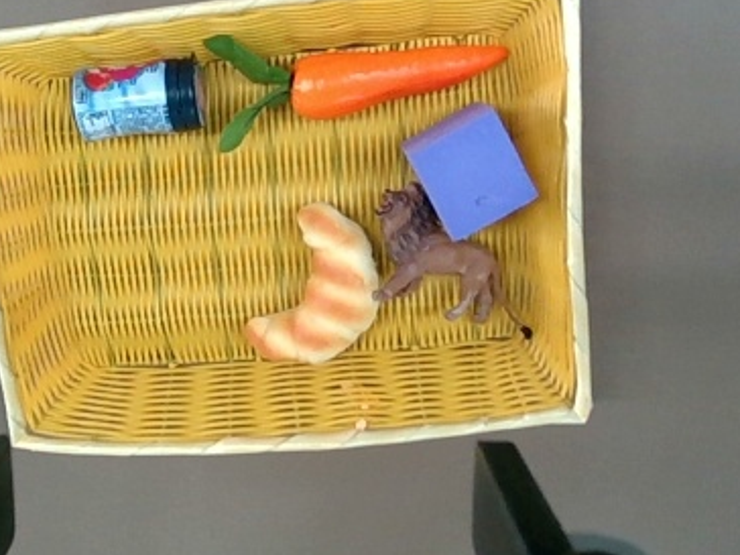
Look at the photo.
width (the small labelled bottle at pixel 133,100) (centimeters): 4.5
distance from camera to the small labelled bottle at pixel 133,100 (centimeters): 49.6
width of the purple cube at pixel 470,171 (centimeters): 6.0
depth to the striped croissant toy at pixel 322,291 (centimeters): 53.2
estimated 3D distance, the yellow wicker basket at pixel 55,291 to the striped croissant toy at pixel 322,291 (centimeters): 19.5
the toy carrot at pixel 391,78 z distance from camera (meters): 0.501
